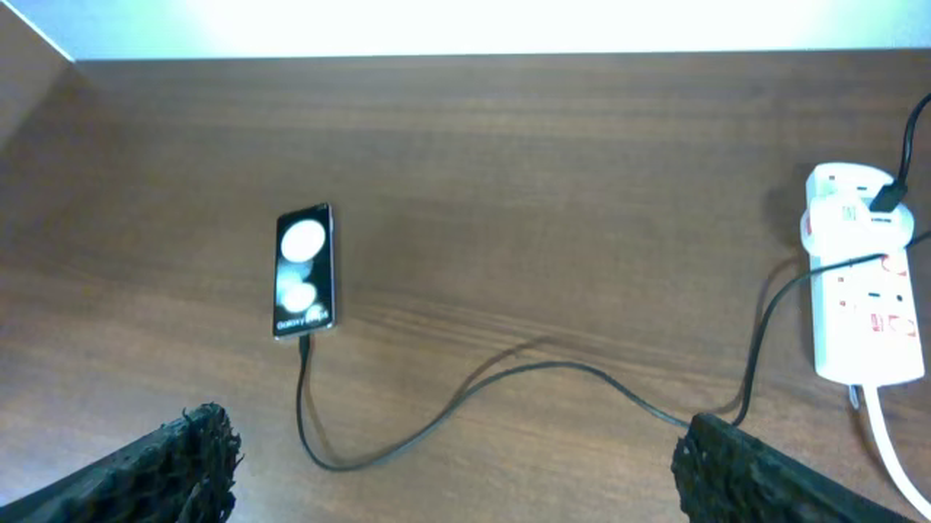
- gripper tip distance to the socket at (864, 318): 429 millimetres
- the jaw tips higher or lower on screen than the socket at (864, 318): lower
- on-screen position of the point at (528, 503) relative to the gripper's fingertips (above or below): below
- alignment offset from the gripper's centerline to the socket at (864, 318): right: 322 millimetres, down: 128 millimetres
